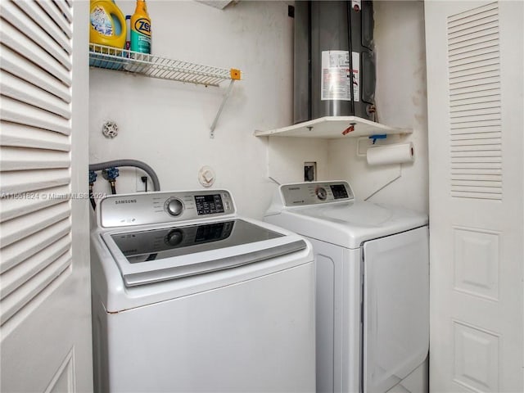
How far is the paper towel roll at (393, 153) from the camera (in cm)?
189.4
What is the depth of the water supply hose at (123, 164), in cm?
151.3
